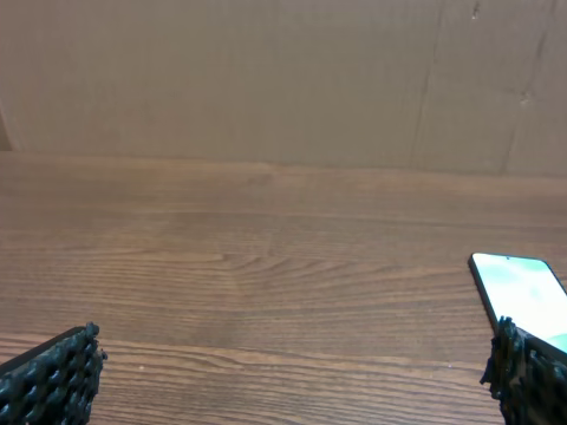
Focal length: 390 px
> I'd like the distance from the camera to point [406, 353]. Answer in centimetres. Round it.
30
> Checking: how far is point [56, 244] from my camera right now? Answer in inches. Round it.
17
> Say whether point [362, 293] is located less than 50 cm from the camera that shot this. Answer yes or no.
Yes
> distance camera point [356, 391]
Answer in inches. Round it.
11
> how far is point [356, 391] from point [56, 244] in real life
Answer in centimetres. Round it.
35
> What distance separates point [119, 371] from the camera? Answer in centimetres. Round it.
28
